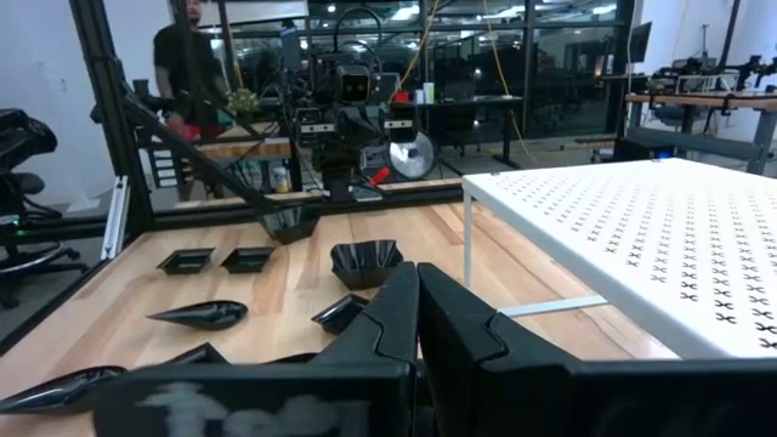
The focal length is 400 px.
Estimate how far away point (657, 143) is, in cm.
315.5
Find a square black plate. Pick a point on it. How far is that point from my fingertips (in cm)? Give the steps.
Where the fingertips would meet: at (425, 283), depth ≈ 10.9 cm
Square black plate: at (187, 260), depth ≈ 57.2 cm
Ahead = object depth - fingertip depth = 57.2 - 10.9 = 46.3 cm
Right of the fingertips ≈ -30.0 cm
Down from the fingertips ≈ 4.6 cm
Total distance = √(ahead² + right² + down²) = √(46.3² + (-30.0)² + 4.6²) = 55.4 cm
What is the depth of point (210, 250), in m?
0.595
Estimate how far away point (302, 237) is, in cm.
65.5
